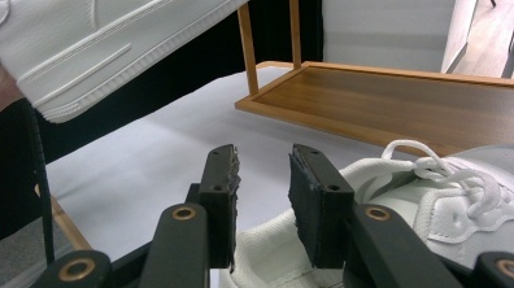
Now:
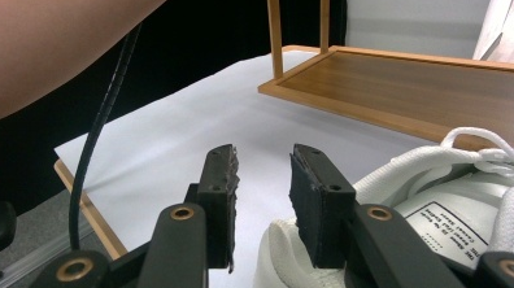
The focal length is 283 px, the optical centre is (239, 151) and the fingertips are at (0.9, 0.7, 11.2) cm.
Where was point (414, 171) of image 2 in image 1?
[361, 181]
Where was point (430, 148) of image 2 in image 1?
[367, 160]
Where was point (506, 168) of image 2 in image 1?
[437, 173]
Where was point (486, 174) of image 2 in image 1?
[424, 180]
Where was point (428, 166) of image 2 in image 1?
[371, 176]
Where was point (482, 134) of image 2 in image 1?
[415, 145]
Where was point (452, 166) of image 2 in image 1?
[392, 175]
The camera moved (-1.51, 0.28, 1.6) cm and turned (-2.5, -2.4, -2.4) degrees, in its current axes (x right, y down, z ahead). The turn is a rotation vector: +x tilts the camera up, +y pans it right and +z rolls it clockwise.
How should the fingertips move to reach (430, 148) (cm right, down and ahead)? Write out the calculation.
Same point in image 1: (367, 160)
Lens distortion: small
With the camera's turn undone = (367, 160) rotated by (2.5, 2.4, 2.4) degrees = (381, 153)
Parallax in x = 381 - 430 = -49 px
Pixels from centre = 381 - 239 = 142 px
Depth = (focal length * move right - pixels from centre * move ahead) / parallax = (283 * (-1.51) - 142 * 1.6) / (-49) = (-427.33 - 227.2) / (-49) = -654.53 / (-49) = 13.4 cm
Right of the camera = (x - centre x) * depth / focal length = (430 - 239) * 13.4 / 283 = 9.0 cm
Down from the camera = (y - centre y) * depth / focal length = (148 - 151) * 13.4 / 283 = -0.1 cm
Offset = (right, down, depth) - fingertips = (9.0, -0.1, 13.4) - (0.9, 0.7, 11.2) = (8.1, -0.8, 2.2) cm
Between the fingers? no
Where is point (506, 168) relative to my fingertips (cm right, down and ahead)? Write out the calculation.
Same point in image 1: (437, 173)
Lens distortion: small
With the camera's turn undone = (437, 173) rotated by (2.5, 2.4, 2.4) degrees = (454, 170)
Parallax in x = 454 - 506 = -52 px
Pixels from centre = 454 - 239 = 215 px
Depth = (focal length * move right - pixels from centre * move ahead) / parallax = (283 * (-1.51) - 215 * 1.6) / (-52) = (-427.33 - 344) / (-52) = -771.33 / (-52) = 14.8 cm
Right of the camera = (x - centre x) * depth / focal length = (506 - 239) * 14.8 / 283 = 14.0 cm
Down from the camera = (y - centre y) * depth / focal length = (168 - 151) * 14.8 / 283 = 0.9 cm
Offset = (right, down, depth) - fingertips = (14.0, 0.9, 14.8) - (0.9, 0.7, 11.2) = (13.1, 0.2, 3.6) cm
Between the fingers? no
